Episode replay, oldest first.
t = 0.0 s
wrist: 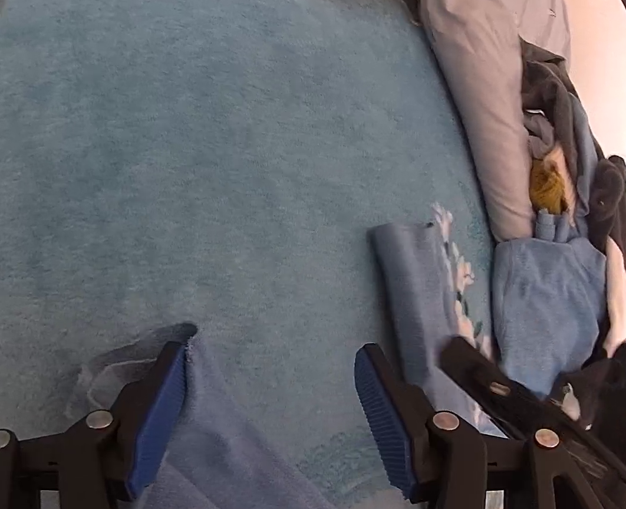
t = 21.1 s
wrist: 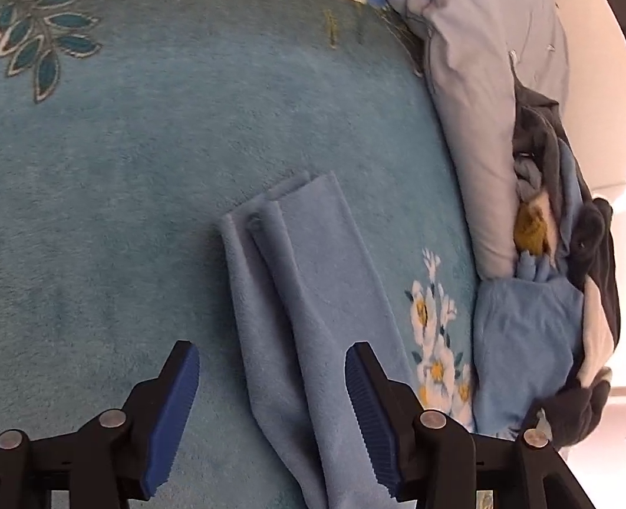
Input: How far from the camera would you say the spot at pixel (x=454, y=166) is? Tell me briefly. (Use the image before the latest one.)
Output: Around 300mm.
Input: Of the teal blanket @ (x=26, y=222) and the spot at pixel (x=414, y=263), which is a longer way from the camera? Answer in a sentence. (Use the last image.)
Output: I think the spot at pixel (x=414, y=263).
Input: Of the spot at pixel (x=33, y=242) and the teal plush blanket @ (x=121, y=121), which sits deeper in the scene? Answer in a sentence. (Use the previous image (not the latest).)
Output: I think the teal plush blanket @ (x=121, y=121).
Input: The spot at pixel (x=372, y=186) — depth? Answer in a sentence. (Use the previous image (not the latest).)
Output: It's about 210mm away.
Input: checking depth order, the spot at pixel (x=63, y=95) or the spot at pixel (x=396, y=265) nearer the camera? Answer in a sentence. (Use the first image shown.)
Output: That's the spot at pixel (x=63, y=95).
